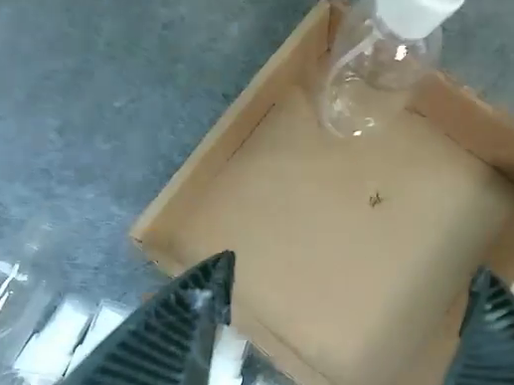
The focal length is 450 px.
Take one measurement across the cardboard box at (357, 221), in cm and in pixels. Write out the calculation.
Actual span ≈ 15.3 cm
Endpoints: (257, 345), (466, 88)
Apparent span = √((466 − 257)² + (345 − 88)²) = 331 px
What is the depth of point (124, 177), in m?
0.245
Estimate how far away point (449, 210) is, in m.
0.241
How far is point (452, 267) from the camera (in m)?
0.236
